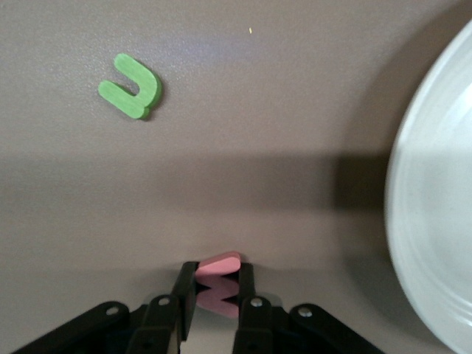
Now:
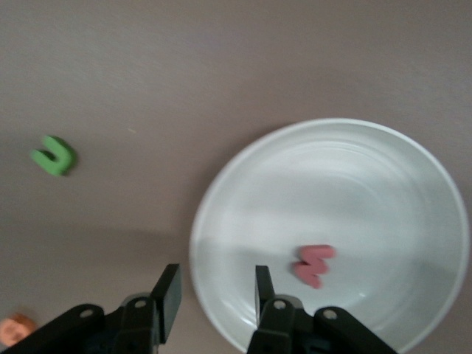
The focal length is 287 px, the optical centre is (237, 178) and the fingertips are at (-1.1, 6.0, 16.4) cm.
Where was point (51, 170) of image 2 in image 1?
[129, 111]
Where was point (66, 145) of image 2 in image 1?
[149, 68]
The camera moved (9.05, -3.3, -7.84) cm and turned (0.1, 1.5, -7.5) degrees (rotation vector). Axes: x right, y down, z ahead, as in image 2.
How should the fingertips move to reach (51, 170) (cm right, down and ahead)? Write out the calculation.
In image 1: (129, 111)
Lens distortion: small
Corrected for the turn = (129, 111) rotated by (-0.1, -1.5, 7.5) degrees = (130, 97)
Shift in x = 130 − 51 = 79 px
Pixels from centre = 130 − 237 = -107 px
Depth = (focal length × move right − pixels from centre × move ahead) ÷ shift = (287 × 9.05 − (-107) × (-7.84)) ÷ 79 = (2597.35 − 838.88) ÷ 79 = 1758.47 ÷ 79 = 22.3 cm
Right of the camera ≈ -14.7 cm
Down from the camera ≈ -0.6 cm
Offset = (right, down, depth) − fingertips = (-14.7, -0.6, 22.3) − (-1.1, 6.0, 16.4) = (-13.6, -6.6, 5.9) cm
Between the fingers? no
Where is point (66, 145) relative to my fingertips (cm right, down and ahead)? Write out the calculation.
In image 1: (149, 68)
Lens distortion: small
Corrected for the turn = (149, 68) rotated by (-0.1, -1.5, 7.5) degrees = (156, 57)
Shift in x = 156 − 66 = 90 px
Pixels from centre = 156 − 237 = -81 px
Depth = (focal length × move right − pixels from centre × move ahead) ÷ shift = (287 × 9.05 − (-81) × (-7.84)) ÷ 90 = (2597.35 − 635.04) ÷ 90 = 1962.31 ÷ 90 = 21.8 cm
Right of the camera ≈ -13.2 cm
Down from the camera ≈ -2.5 cm
Offset = (right, down, depth) − fingertips = (-13.2, -2.5, 21.8) − (-1.1, 6.0, 16.4) = (-12.1, -8.5, 5.4) cm
Between the fingers? no
